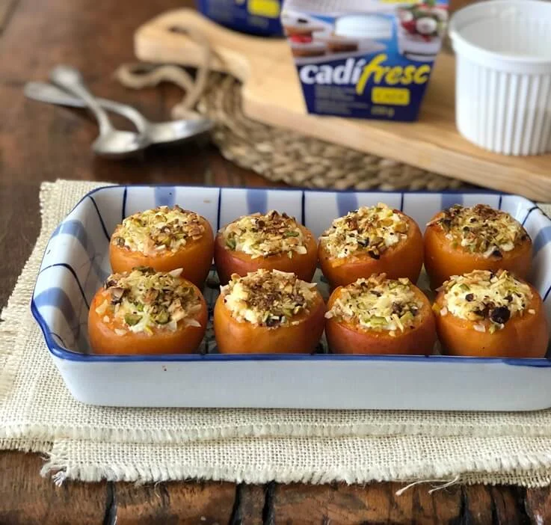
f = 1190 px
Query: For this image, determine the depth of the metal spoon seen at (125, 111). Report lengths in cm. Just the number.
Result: 88.1
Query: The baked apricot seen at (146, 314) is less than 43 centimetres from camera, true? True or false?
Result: false
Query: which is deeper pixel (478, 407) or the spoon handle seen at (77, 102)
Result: spoon handle seen at (77, 102)
